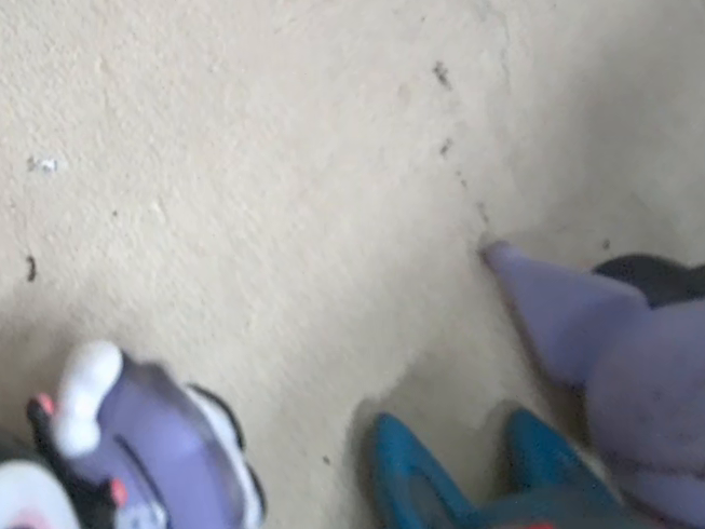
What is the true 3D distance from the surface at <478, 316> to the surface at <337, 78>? 45 millimetres
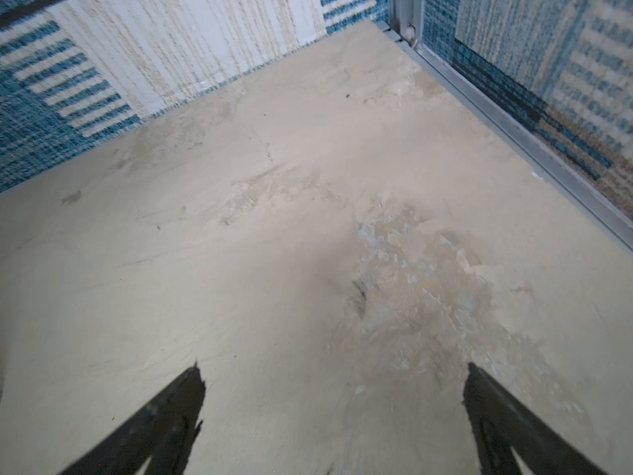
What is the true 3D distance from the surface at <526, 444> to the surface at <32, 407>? 276 millimetres
